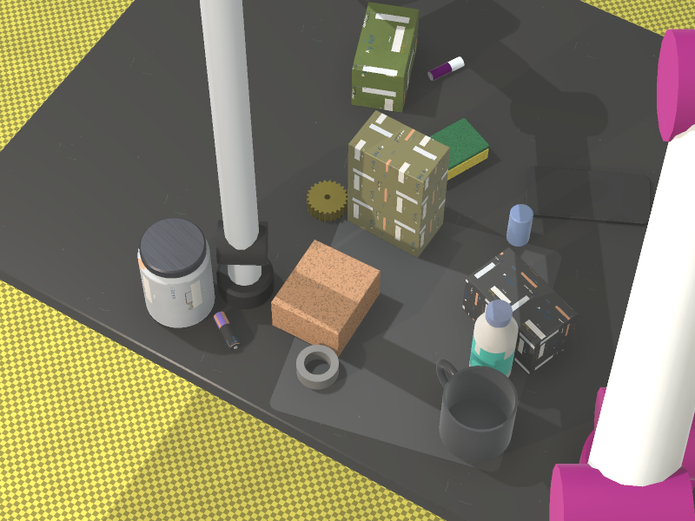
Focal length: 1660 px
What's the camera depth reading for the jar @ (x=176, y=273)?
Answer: It's 1.91 meters away.
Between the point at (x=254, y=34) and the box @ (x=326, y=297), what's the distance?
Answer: About 0.47 meters, straight-line.
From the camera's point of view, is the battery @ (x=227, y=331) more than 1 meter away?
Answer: Yes
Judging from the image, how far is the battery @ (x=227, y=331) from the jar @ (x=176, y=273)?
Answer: Roughly 0.12 meters in a straight line.
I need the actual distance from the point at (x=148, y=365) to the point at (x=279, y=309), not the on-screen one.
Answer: About 0.79 meters.
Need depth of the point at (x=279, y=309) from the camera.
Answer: It's about 1.97 meters away.
